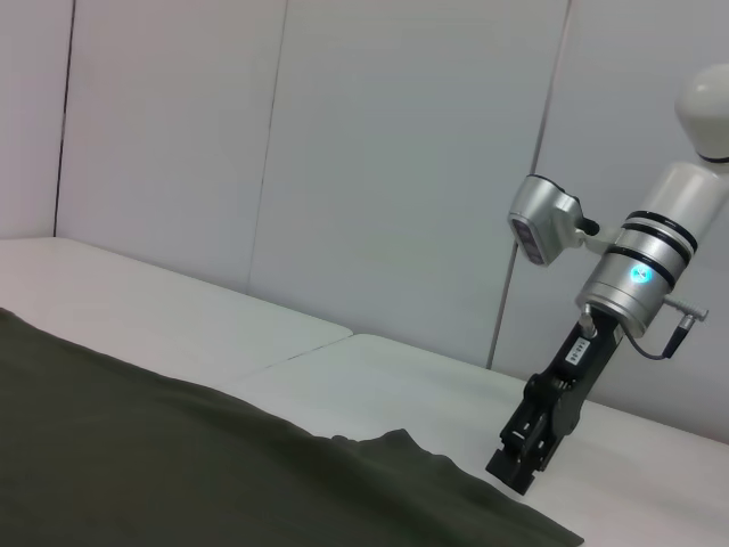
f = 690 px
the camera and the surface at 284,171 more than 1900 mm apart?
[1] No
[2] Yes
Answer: 1
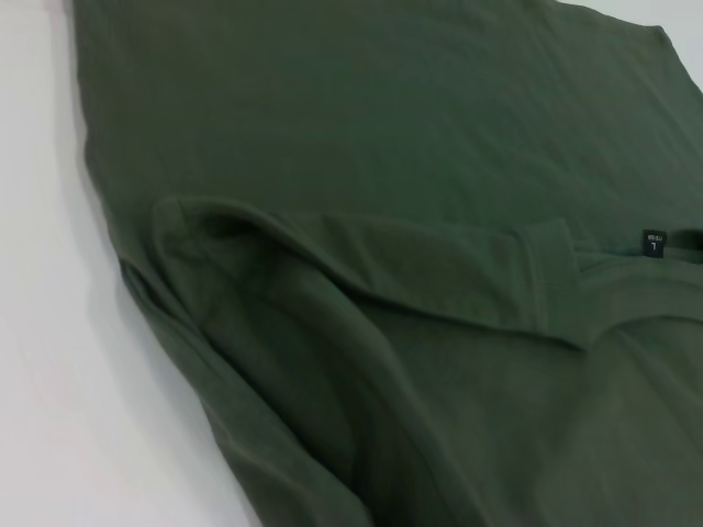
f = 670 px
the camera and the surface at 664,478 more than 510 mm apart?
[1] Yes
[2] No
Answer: 2
